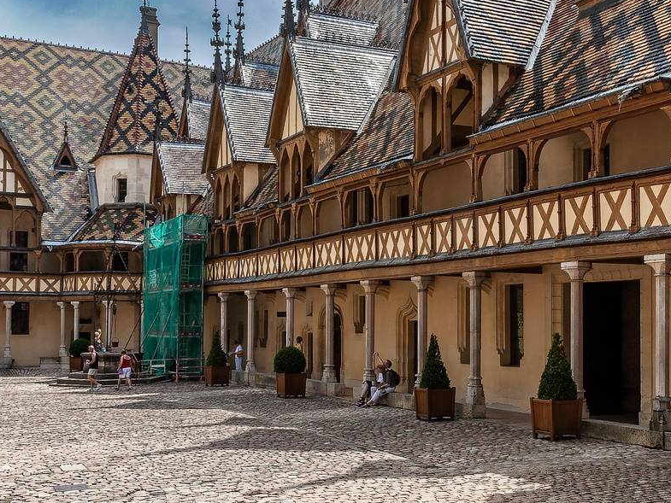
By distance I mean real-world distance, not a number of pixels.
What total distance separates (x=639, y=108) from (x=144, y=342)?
29.1 metres

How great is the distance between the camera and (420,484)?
40.0 feet

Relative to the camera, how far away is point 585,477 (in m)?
12.3

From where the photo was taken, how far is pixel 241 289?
34281 mm

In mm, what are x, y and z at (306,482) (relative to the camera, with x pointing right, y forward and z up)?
(-334, 12593, -2786)

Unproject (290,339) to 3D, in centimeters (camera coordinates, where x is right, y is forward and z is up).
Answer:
(-125, 2948, -249)

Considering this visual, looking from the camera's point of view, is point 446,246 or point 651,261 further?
point 446,246

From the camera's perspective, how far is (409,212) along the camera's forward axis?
26.6 meters

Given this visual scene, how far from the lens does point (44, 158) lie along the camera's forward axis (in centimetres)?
5129

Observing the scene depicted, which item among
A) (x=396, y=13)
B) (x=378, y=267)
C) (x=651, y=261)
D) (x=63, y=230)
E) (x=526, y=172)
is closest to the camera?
(x=651, y=261)

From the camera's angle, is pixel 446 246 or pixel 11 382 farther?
pixel 11 382

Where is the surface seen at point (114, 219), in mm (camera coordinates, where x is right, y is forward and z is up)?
(-9938, 47817, 1463)

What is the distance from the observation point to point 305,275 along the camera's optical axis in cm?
2798

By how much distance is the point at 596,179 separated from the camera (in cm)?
1615

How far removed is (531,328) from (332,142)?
9840 mm

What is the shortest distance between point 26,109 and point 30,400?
2869 cm

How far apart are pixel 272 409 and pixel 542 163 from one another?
8.22 m

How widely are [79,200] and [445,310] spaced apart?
29533mm

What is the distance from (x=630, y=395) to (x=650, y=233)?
20.9ft

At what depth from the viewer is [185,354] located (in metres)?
39.3

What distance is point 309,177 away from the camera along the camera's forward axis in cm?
2976

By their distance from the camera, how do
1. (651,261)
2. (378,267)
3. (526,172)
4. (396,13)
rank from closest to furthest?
(651,261) < (526,172) < (378,267) < (396,13)

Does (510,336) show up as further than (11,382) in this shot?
No
